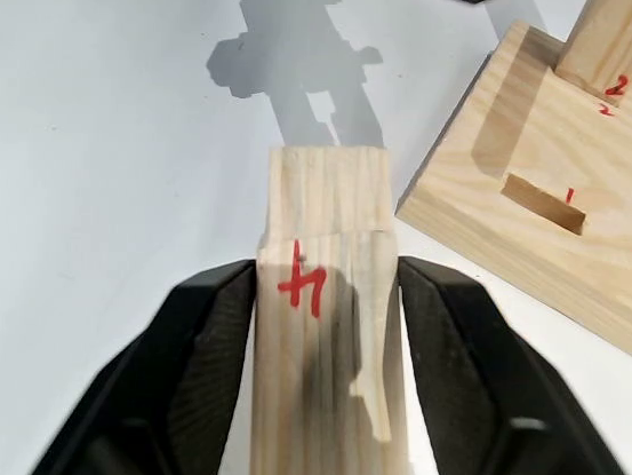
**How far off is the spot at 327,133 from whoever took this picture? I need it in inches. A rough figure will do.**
7in

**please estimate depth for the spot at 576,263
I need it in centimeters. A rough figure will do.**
13cm

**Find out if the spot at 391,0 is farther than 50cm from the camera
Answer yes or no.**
No

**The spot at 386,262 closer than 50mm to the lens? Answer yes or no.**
No

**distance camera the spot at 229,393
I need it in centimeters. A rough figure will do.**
9cm

